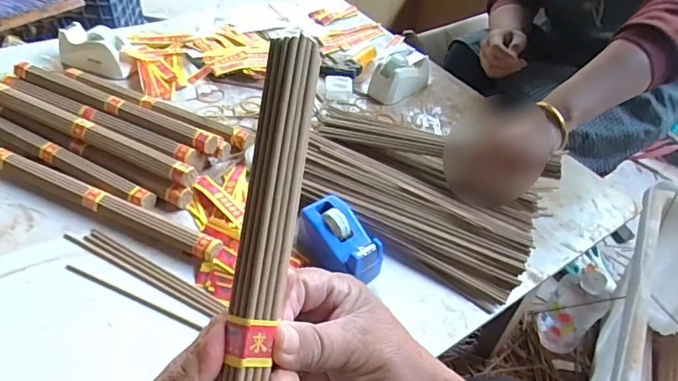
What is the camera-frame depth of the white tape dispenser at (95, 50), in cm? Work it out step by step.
Edge pixels: (58, 37), (131, 59)
Real size across the view ≈ 12.1 cm
Size in pixels = sqrt((131 - 58)^2 + (59 - 37)^2) = 76 px
Focal length ≈ 460 px
Distance from the camera = focal length * real size / size in pixels = 460 * 12.1 / 76 = 73.2 cm
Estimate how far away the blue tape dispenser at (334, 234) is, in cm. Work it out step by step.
Edge pixels: (304, 206), (371, 281)
Real size across the view ≈ 11.3 cm
Size in pixels = sqrt((371 - 304)^2 + (281 - 206)^2) = 101 px
Distance from the camera = focal length * real size / size in pixels = 460 * 11.3 / 101 = 51.5 cm
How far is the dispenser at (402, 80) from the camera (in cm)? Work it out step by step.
Edge pixels: (367, 93), (429, 60)
Real size across the view ≈ 12.1 cm
Size in pixels = sqrt((429 - 367)^2 + (93 - 60)^2) = 70 px
Distance from the camera = focal length * real size / size in pixels = 460 * 12.1 / 70 = 79.5 cm
